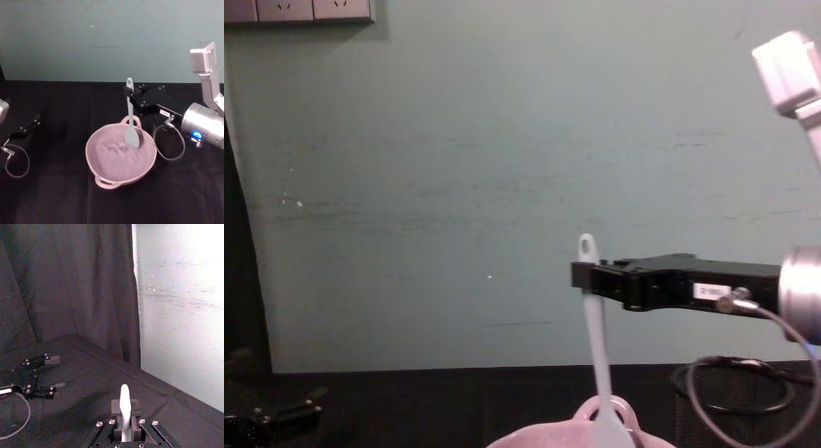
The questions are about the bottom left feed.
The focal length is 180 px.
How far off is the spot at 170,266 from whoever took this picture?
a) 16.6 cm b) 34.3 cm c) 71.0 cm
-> c
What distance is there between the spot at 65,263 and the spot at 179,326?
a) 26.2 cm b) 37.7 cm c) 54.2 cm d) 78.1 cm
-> c
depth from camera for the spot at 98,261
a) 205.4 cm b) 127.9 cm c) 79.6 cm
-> c
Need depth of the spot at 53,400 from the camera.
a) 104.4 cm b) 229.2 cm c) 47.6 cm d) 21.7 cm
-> c
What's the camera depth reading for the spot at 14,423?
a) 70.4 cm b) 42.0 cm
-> b
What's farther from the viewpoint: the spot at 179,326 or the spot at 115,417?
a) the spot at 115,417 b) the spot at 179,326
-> b
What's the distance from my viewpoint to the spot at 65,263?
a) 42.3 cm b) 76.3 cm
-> b
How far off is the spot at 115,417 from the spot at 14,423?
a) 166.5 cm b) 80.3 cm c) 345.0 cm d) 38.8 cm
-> d
